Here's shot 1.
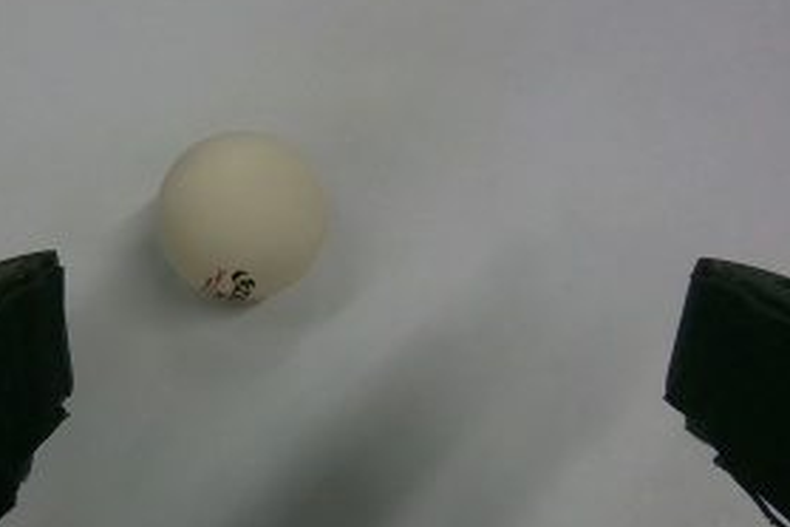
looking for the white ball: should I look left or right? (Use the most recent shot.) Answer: Left
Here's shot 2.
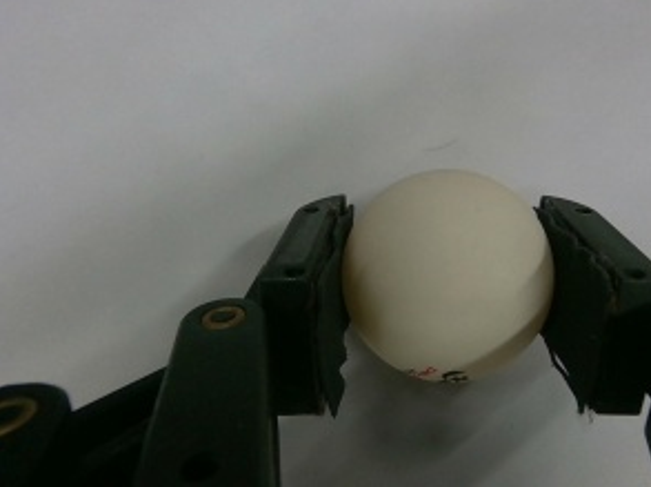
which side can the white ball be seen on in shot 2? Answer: Right
